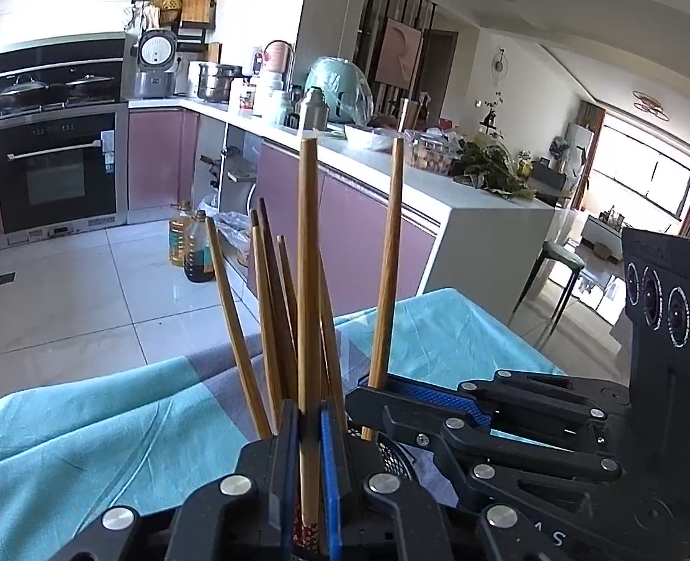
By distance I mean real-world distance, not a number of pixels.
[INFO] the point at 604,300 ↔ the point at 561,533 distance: 4.14 meters
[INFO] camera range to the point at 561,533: 0.09 meters
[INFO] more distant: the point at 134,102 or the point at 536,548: The point at 134,102
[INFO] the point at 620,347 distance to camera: 2.55 meters
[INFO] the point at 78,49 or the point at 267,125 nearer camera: The point at 267,125
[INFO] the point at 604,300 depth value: 3.30 meters
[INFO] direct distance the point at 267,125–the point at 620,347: 3.06 meters
